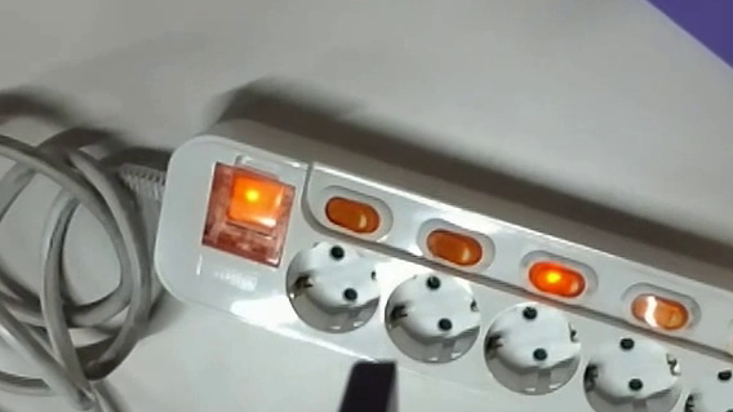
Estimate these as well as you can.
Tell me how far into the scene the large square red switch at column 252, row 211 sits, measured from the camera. 38.3 centimetres
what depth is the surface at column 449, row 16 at 38.4 centimetres
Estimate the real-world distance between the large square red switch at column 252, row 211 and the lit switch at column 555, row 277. 12.2 centimetres
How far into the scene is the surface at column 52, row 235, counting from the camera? 44.4 centimetres
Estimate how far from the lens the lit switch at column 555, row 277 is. 36.5 centimetres
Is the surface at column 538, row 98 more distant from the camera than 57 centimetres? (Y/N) N
